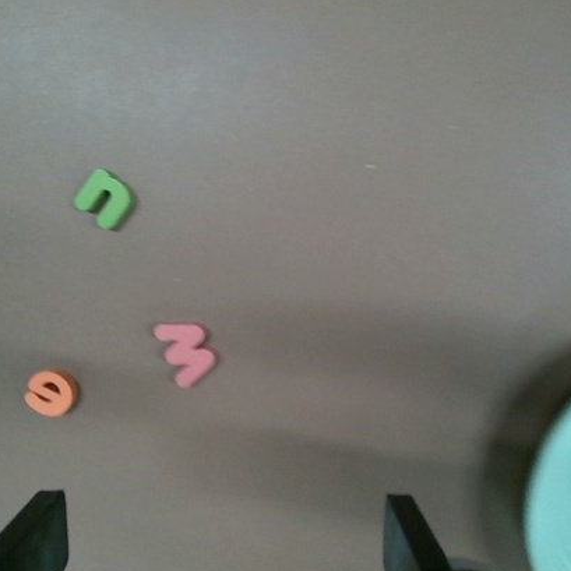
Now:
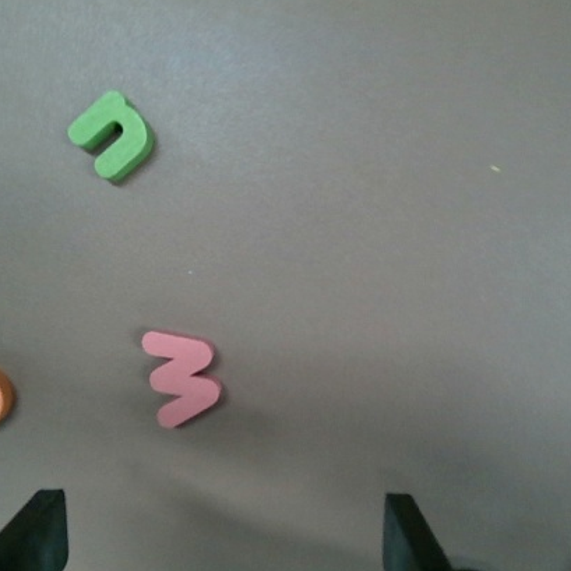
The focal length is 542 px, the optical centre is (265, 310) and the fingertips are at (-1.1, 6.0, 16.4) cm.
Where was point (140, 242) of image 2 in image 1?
[139, 266]
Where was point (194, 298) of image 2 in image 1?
[184, 296]
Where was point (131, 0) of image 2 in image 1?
[98, 105]
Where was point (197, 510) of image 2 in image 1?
[217, 440]
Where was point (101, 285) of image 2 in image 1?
[118, 300]
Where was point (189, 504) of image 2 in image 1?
[211, 437]
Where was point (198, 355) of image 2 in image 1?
[195, 334]
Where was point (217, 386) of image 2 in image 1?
[212, 353]
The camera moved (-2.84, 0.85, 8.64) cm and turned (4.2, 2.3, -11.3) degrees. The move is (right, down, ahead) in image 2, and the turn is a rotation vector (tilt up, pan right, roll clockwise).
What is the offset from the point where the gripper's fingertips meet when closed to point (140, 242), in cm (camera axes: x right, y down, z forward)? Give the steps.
Same point in image 1: (139, 266)
Lens distortion: small
Corrected for the turn = (139, 266) rotated by (-4.2, -2.3, 11.3) degrees = (124, 279)
Parallax in y = 279 − 242 = 37 px
Pixels from centre = 279 − 310 = -31 px
Depth = (focal length × move down − pixels from centre × move ahead) / parallax = (542 × 0.85 − (-31) × 8.64) / 37 = (460.7 − (-267.84)) / 37 = 728.54 / 37 = 19.7 cm
Right of the camera = (x − centre x) × depth / focal length = (140 − 265) × 19.7 / 542 = -4.5 cm
Down from the camera = (y − centre y) × depth / focal length = (242 − 310) × 19.7 / 542 = -2.5 cm
From the fingertips = (right, down, depth) − fingertips = (-4.5, -2.5, 19.7) − (-1.1, 6.0, 16.4) = (-3.4, -8.5, 3.3) cm
If I closed now, would that point be between the fingertips? no
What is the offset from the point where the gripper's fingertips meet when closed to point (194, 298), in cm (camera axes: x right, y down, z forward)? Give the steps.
Same point in image 1: (184, 296)
Lens distortion: small
Corrected for the turn = (184, 296) rotated by (-4.2, -2.3, 11.3) degrees = (162, 318)
Parallax in x = 162 − 194 = -32 px
Pixels from centre = 162 − 265 = -103 px
Depth = (focal length × move right − pixels from centre × move ahead) / parallax = (542 × (-2.84) − (-103) × 8.64) / (-32) = (-1539.28 − (-889.92)) / (-32) = -649.36 / (-32) = 20.3 cm
Right of the camera = (x − centre x) × depth / focal length = (194 − 265) × 20.3 / 542 = -2.7 cm
Down from the camera = (y − centre y) × depth / focal length = (298 − 310) × 20.3 / 542 = -0.4 cm
From the fingertips = (right, down, depth) − fingertips = (-2.7, -0.4, 20.3) − (-1.1, 6.0, 16.4) = (-1.6, -6.4, 3.9) cm
If I closed now, would that point be between the fingertips? no
